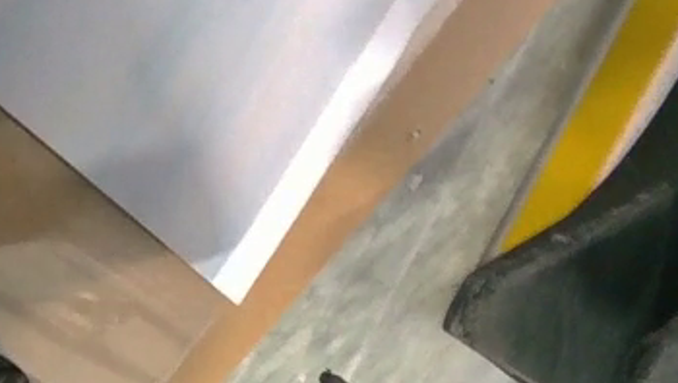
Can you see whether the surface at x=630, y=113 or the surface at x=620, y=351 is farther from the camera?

Of the pair the surface at x=630, y=113 and the surface at x=620, y=351, the one farther out is the surface at x=630, y=113.

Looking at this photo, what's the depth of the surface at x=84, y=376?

The camera sees the surface at x=84, y=376 at a depth of 15.6 cm.

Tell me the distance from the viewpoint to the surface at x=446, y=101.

Measured from the camera, the surface at x=446, y=101 is 24.0 cm away.

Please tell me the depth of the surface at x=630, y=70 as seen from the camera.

The distance from the camera to the surface at x=630, y=70 is 34.5 cm.

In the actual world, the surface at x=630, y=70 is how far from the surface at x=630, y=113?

Straight-line distance, the surface at x=630, y=70 to the surface at x=630, y=113: 1.6 cm.

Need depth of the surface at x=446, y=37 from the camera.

The surface at x=446, y=37 is at a depth of 21.9 cm.

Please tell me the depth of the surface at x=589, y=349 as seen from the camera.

Along the camera's viewing axis, the surface at x=589, y=349 is 19.8 cm out.

